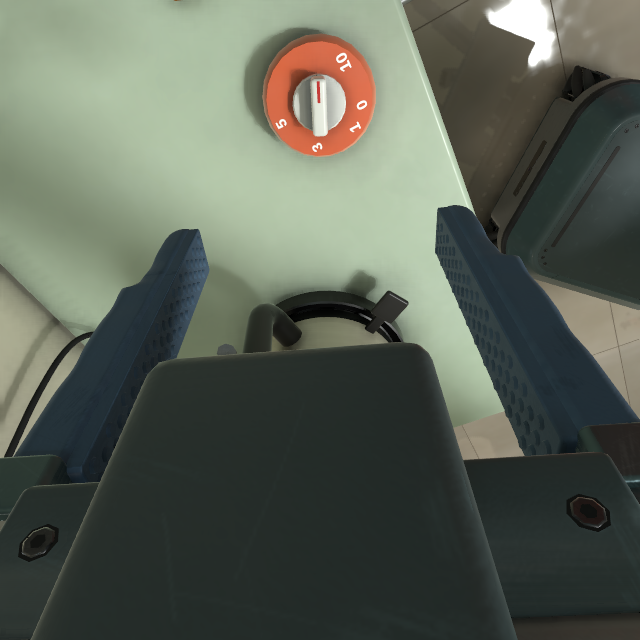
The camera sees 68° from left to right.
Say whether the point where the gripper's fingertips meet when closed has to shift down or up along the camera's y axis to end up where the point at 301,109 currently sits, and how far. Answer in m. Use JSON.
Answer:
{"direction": "up", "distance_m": 0.129}

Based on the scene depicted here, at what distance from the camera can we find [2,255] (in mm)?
467

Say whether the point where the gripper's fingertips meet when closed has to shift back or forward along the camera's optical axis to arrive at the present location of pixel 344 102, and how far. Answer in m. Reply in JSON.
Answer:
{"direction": "forward", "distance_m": 0.185}

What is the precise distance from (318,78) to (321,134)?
3.7cm

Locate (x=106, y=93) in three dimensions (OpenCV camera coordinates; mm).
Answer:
(-172, -183, 382)

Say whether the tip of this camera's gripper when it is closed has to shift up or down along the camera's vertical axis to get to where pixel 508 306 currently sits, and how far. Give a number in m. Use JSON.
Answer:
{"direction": "down", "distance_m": 0.025}

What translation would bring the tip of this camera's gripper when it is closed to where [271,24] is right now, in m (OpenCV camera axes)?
(-0.036, -0.194, 0.189)

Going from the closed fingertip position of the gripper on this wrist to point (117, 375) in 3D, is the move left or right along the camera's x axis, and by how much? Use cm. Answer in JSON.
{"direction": "left", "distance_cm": 4.3}

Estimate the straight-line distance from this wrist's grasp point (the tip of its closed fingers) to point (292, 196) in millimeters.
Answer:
281

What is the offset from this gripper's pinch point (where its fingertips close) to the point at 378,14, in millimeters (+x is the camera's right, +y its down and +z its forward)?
(44, -199, 185)

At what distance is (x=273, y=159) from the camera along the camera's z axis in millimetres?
413

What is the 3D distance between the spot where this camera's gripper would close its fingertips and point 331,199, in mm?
281

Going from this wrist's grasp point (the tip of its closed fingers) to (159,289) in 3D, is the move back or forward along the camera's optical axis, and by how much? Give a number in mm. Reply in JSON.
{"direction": "back", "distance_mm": 36}

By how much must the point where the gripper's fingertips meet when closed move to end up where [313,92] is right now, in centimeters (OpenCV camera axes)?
(-0.4, -13.2, 16.7)

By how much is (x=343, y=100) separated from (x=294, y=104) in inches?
1.44

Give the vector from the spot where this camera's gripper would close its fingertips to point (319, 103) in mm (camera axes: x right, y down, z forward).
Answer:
(0, -126, 171)

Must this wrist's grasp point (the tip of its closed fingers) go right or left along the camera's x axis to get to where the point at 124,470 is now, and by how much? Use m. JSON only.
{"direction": "left", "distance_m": 0.016}

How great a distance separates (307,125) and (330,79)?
3.6 centimetres

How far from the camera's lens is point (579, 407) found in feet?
0.27

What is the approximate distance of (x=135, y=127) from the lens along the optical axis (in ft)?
1.30
